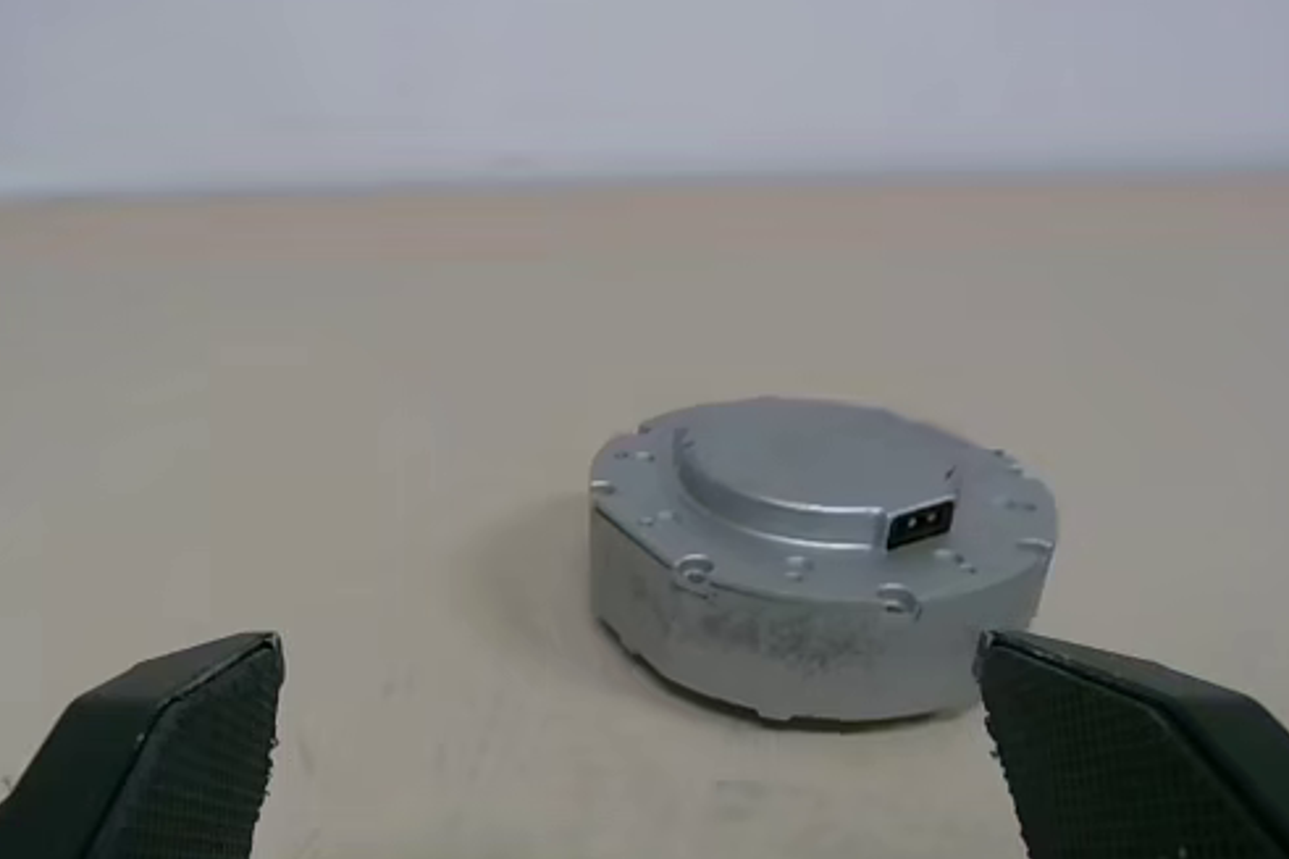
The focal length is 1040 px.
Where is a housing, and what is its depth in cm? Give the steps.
Location: (828, 558)
Edges: (589, 552), (1048, 570)
Span in the image = √((1048 - 589)² + (570 - 552)²) = 459 px
Real span ≈ 8.4 cm
Depth = focal length × real span / span in the image = 1040 × 8.4 / 459 = 19.0 cm
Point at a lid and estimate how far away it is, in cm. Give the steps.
Location: (820, 482)
Edges: (675, 452), (950, 491)
Span in the image = √((950 - 675)² + (491 - 452)²) = 278 px
Real span ≈ 5.2 cm
Depth = focal length × real span / span in the image = 1040 × 5.2 / 278 = 19.5 cm
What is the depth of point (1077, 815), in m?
0.084
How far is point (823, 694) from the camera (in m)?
0.186
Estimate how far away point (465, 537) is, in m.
0.254
